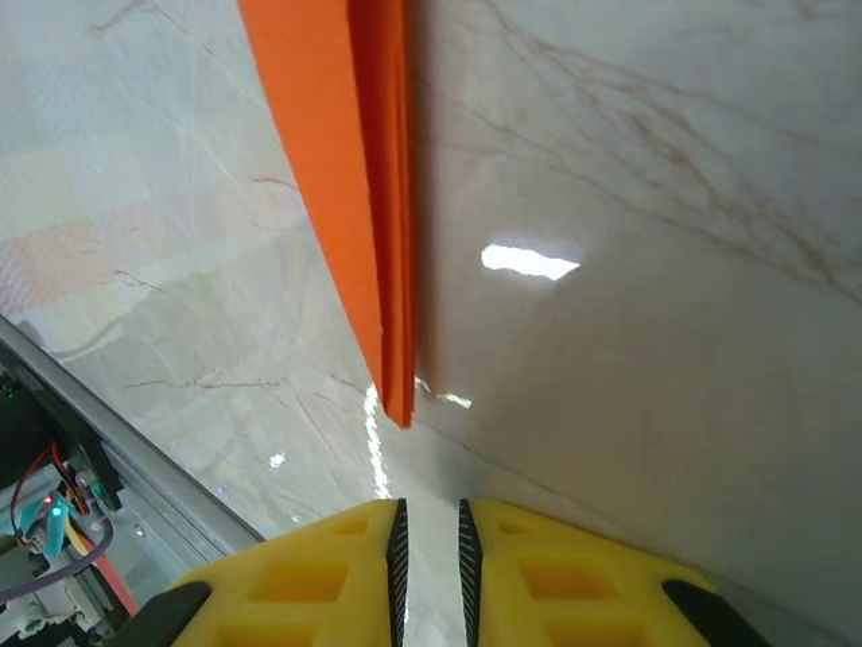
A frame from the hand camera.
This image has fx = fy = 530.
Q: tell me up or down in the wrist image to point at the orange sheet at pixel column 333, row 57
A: Direction: up.
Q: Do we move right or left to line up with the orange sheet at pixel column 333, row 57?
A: Left for the orange sheet at pixel column 333, row 57.
